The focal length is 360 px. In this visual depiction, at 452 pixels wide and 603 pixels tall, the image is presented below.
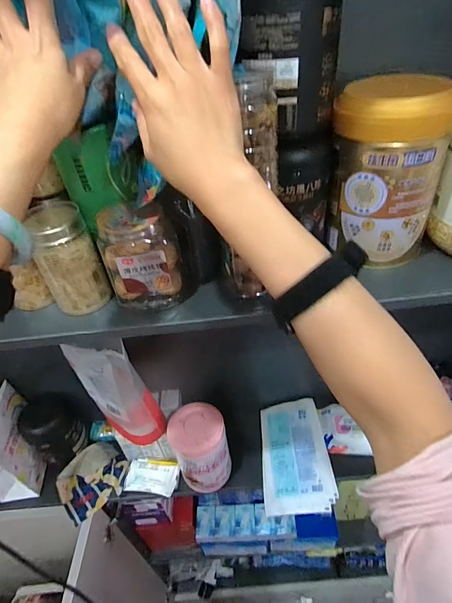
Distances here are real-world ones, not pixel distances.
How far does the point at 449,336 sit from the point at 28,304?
83.3 centimetres

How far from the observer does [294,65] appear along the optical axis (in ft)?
1.112

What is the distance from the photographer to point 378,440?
0.258 metres

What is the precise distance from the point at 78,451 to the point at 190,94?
2.484 ft

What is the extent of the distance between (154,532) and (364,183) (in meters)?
1.306

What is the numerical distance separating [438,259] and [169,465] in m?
0.631

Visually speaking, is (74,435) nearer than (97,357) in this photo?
No

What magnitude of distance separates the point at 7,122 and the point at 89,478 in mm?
703

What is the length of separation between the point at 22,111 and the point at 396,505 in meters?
0.363

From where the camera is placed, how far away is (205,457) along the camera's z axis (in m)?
0.641

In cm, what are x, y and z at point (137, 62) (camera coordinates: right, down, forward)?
(-6.8, -18.3, 27.8)

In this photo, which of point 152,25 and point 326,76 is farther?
point 326,76

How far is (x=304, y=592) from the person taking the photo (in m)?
1.310

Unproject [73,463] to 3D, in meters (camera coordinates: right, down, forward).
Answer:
(-0.322, 0.342, 0.768)

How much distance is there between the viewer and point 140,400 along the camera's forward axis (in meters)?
0.600

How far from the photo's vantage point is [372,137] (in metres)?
0.379

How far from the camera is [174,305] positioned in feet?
1.490

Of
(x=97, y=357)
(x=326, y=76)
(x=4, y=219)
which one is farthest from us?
(x=97, y=357)

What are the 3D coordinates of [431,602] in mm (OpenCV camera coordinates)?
(109, 159, 191)

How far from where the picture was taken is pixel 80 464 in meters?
0.772

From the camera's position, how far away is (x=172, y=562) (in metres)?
1.225

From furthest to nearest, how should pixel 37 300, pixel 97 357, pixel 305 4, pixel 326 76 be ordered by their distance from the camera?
pixel 97 357
pixel 37 300
pixel 326 76
pixel 305 4

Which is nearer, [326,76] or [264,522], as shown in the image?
[326,76]
